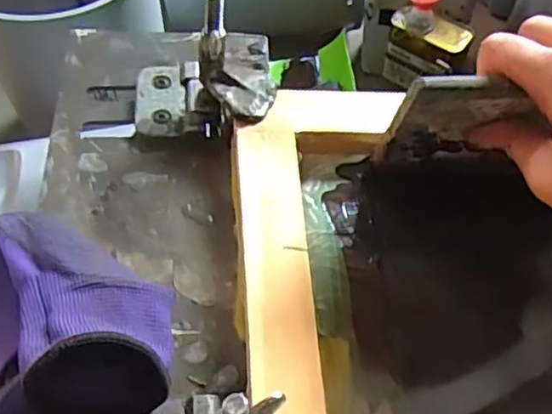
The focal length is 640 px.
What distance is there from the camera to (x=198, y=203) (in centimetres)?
38.1

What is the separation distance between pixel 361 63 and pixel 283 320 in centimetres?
92.4

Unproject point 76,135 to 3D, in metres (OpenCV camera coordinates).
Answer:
(-0.125, -0.045, 0.405)

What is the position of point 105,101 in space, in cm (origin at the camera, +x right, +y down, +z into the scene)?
(-11.2, -6.9, 42.3)

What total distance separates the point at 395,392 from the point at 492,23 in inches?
42.91

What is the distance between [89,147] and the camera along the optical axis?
1.317ft

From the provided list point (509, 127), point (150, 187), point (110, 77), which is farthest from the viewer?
point (110, 77)

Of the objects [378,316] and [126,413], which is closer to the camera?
[126,413]

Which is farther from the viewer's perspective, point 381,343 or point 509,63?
point 381,343

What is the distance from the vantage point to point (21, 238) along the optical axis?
13.17 inches

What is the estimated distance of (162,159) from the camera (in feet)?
1.31

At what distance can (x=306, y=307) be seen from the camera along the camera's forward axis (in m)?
0.32

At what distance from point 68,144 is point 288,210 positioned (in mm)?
148

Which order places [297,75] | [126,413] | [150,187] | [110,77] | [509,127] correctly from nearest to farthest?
[126,413]
[509,127]
[150,187]
[110,77]
[297,75]

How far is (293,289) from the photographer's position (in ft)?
1.07

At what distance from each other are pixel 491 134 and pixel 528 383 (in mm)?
143

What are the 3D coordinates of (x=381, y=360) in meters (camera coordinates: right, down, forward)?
(0.058, 0.084, 0.346)

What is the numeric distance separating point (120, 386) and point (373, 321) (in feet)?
0.47

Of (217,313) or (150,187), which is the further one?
(150,187)

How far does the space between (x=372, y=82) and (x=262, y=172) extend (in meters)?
0.87

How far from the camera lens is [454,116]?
32.5 cm

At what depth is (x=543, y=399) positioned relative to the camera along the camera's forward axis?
1.148ft

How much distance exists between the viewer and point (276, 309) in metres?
0.32
